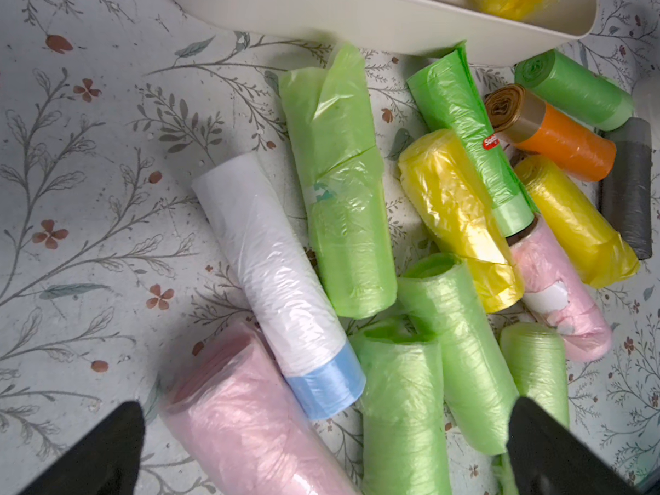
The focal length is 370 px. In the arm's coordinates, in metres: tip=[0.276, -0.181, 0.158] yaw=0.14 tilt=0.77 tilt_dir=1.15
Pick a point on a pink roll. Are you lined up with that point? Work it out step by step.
Pink roll: pixel (234, 416)
Going straight down, the gripper lands at: (225, 345)
Error right in the picture ≈ 0.003 m
Error up in the picture ≈ -0.029 m
Picture right, in the arm's axes = (cos(yaw), sin(yaw)) = (cos(0.14), sin(0.14)) = (0.990, 0.140)
Picture up, in the arm's axes = (-sin(yaw), cos(yaw)) = (-0.140, 0.990)
Move = error right · picture right + error up · picture up = 0.003 · (0.990, 0.140) + (-0.029) · (-0.140, 0.990) = (0.007, -0.028) m
Goal = tip + move = (0.276, -0.181) + (0.007, -0.028) = (0.283, -0.209) m
Distance to move = √(0.007² + (-0.028)²) = 0.029 m
Lined up (within 0.02 m)? 0.029 ≥ 0.02, so no
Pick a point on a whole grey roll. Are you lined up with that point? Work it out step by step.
Whole grey roll: pixel (625, 192)
Going straight down, the gripper lands at: (225, 345)
Error right in the picture ≈ 0.419 m
Error up in the picture ≈ 0.116 m
Picture right, in the arm's axes = (cos(yaw), sin(yaw)) = (cos(0.14), sin(0.14)) = (0.990, 0.140)
Picture up, in the arm's axes = (-sin(yaw), cos(yaw)) = (-0.140, 0.990)
Move = error right · picture right + error up · picture up = 0.419 · (0.990, 0.140) + 0.116 · (-0.140, 0.990) = (0.399, 0.174) m
Goal = tip + move = (0.276, -0.181) + (0.399, 0.174) = (0.675, -0.007) m
Distance to move = √(0.399² + 0.174²) = 0.435 m
Lined up (within 0.02 m)? 0.435 ≥ 0.02, so no
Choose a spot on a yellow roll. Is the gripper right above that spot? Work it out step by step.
Yellow roll: pixel (442, 183)
Going straight down, the gripper lands at: (225, 345)
Error right in the picture ≈ 0.144 m
Error up in the picture ≈ 0.094 m
Picture right, in the arm's axes = (cos(yaw), sin(yaw)) = (cos(0.14), sin(0.14)) = (0.990, 0.140)
Picture up, in the arm's axes = (-sin(yaw), cos(yaw)) = (-0.140, 0.990)
Move = error right · picture right + error up · picture up = 0.144 · (0.990, 0.140) + 0.094 · (-0.140, 0.990) = (0.129, 0.113) m
Goal = tip + move = (0.276, -0.181) + (0.129, 0.113) = (0.405, -0.068) m
Distance to move = √(0.129² + 0.113²) = 0.171 m
Lined up (within 0.02 m)? 0.171 ≥ 0.02, so no
